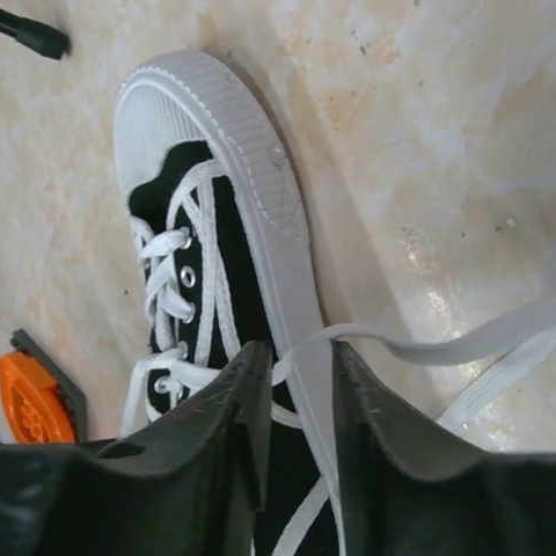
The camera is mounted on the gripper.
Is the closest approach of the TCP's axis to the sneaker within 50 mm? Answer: yep
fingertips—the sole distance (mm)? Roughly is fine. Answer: That's about 119 mm.
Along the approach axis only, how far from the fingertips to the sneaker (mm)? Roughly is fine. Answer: Estimated 77 mm.
